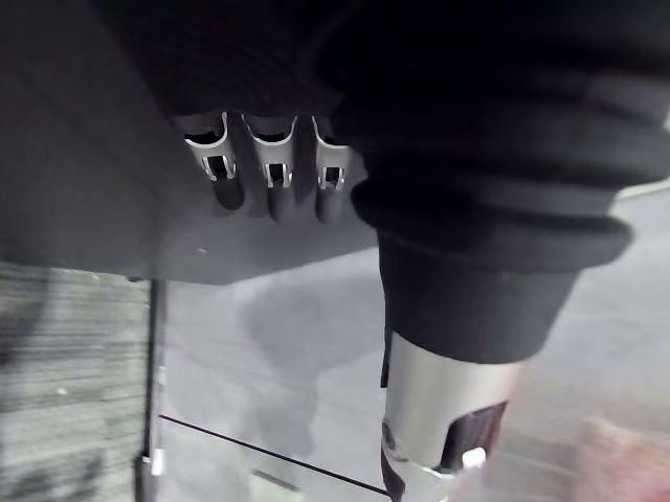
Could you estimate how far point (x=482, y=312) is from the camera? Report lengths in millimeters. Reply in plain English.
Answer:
The distance between the lens and point (x=482, y=312) is 59 millimeters.
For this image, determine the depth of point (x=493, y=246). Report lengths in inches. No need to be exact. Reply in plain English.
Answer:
In this image, the depth of point (x=493, y=246) is roughly 2 inches.
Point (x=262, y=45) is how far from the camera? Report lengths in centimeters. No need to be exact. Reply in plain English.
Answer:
The z-distance from the camera to point (x=262, y=45) is 6 centimeters.
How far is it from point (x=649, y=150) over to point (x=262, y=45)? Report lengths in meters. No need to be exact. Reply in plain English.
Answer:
The 3D distance between point (x=649, y=150) and point (x=262, y=45) comes to 0.07 meters.
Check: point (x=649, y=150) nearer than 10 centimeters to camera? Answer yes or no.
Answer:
yes
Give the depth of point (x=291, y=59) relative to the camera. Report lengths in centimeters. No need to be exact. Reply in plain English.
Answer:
The z-distance from the camera to point (x=291, y=59) is 6 centimeters.
